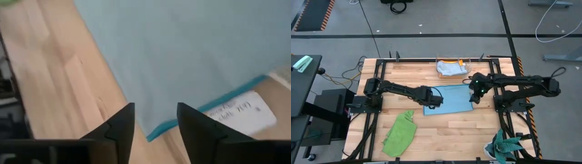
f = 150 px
<question>Is the white label at pixel [240, 111] further left than the gripper is?</question>
<answer>Nope</answer>
<question>What's the along-axis gap between the gripper tips and the white label at pixel [240, 111]? Give it in meters.</question>
<answer>About 0.025 m</answer>
<question>The white label at pixel [240, 111] relative to the end effector axis, up/down, as seen from the wrist camera? Give it in meters.</question>
<answer>Down: 0.019 m</answer>
